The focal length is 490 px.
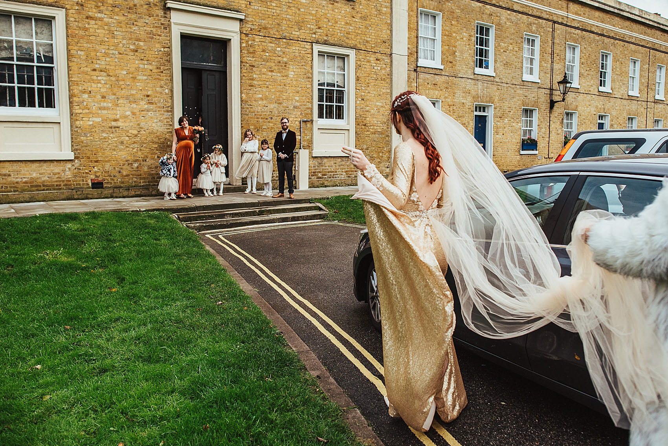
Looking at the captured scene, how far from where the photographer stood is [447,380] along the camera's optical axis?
3.22m

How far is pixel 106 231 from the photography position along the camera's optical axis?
813 centimetres

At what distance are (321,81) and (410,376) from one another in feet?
46.7

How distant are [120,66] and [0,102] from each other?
111 inches

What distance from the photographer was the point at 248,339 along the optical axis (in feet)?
14.3

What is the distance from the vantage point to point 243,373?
3654 mm

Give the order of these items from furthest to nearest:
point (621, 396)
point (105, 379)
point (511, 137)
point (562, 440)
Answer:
point (511, 137) > point (105, 379) > point (562, 440) > point (621, 396)

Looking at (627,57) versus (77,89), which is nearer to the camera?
(77,89)

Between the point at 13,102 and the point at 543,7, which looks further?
the point at 543,7

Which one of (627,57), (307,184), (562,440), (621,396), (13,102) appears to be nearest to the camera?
(621,396)

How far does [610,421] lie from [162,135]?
12.4m

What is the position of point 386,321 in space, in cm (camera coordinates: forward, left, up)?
(318, -34, -64)

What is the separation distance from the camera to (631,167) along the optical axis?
3145 mm

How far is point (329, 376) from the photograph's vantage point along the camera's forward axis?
384 centimetres

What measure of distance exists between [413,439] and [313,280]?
381 centimetres

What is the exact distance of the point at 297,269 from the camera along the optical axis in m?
7.38

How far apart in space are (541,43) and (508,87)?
10.1 feet

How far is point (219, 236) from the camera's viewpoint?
9773 millimetres

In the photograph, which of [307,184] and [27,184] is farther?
[307,184]

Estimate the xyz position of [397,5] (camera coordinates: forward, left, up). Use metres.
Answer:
(17.17, -2.23, 7.64)

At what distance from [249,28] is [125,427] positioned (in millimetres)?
13318

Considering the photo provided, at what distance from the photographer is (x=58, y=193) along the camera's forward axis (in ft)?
39.5

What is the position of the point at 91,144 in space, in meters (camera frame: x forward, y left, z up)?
(12.33, 6.12, 1.97)
